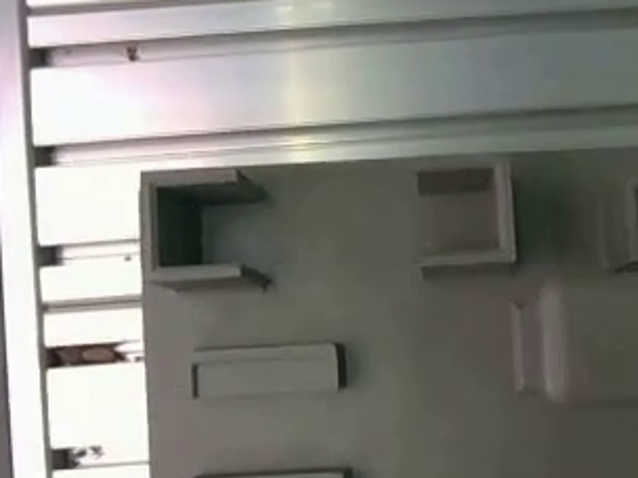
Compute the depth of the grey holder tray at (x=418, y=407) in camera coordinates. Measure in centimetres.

31.1 centimeters

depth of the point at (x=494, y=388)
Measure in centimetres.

30.8 centimeters

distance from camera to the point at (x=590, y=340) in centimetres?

17.3 centimeters

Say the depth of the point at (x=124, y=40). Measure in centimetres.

35.6 centimeters

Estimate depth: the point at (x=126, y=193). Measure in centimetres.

34.5 centimeters

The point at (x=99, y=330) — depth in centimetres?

34.1 centimeters

